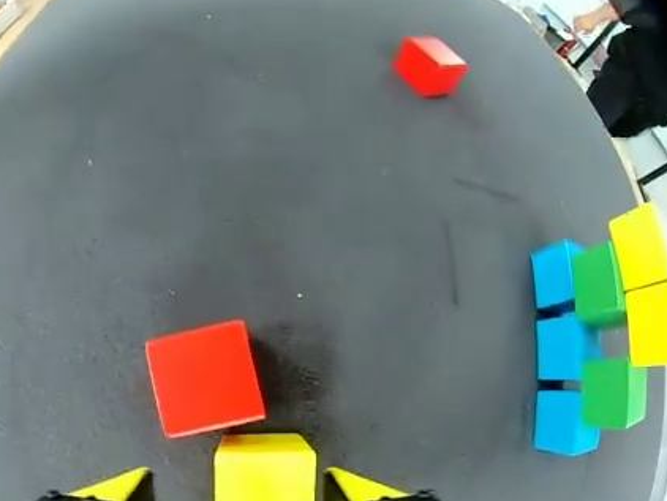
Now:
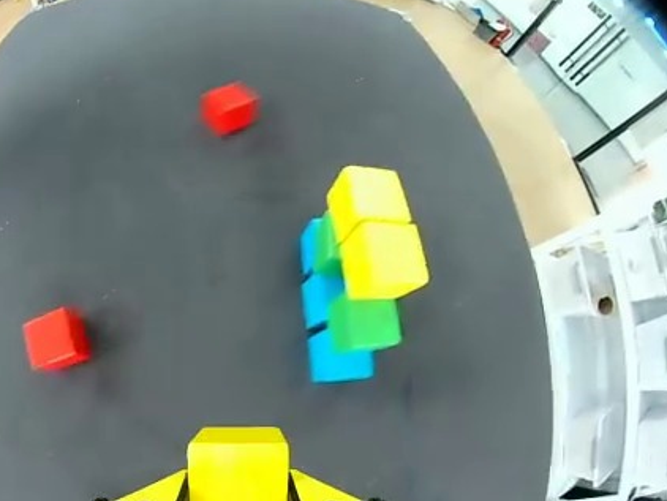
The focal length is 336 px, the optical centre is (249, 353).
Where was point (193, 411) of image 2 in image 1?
[410, 491]
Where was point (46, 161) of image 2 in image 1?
[166, 79]
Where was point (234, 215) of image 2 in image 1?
[465, 208]
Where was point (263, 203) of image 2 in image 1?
[491, 200]
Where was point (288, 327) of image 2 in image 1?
[520, 376]
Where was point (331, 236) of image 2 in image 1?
[616, 279]
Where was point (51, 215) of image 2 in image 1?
[180, 150]
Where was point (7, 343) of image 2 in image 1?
[89, 356]
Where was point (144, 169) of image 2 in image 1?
[334, 113]
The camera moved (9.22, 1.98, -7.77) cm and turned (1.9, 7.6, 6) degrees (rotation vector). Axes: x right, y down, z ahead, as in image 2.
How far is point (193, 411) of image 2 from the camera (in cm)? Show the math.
Match in image 1: (410, 491)
Lens distortion: too large to triangulate
Depth by eye ≈ 20.5 cm
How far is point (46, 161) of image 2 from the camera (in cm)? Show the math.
Match in image 1: (166, 79)
Lens distortion: too large to triangulate
Depth by eye ≈ 21.0 cm
